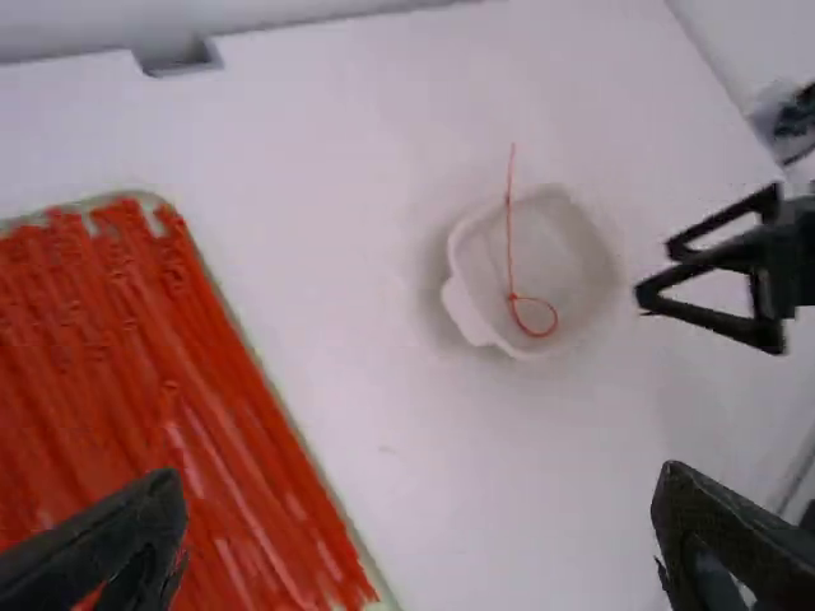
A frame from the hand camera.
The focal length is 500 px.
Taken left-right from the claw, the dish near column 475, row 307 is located 46 millimetres to the right.
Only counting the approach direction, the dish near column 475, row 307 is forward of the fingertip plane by 293 millimetres.
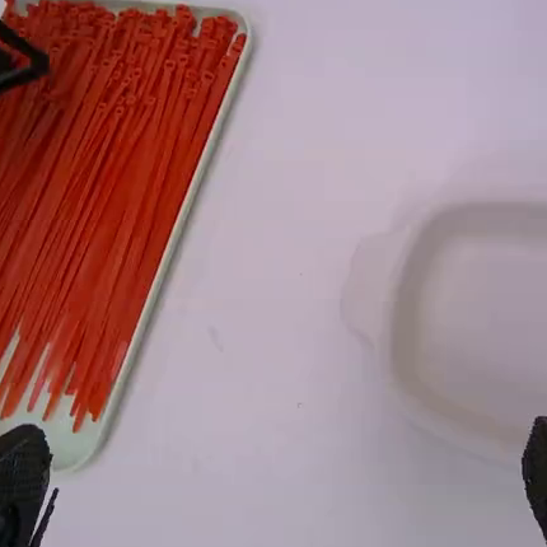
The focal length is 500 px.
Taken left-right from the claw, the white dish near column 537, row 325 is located 148 millimetres to the right.
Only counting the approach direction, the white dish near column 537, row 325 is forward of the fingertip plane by 180 millimetres.
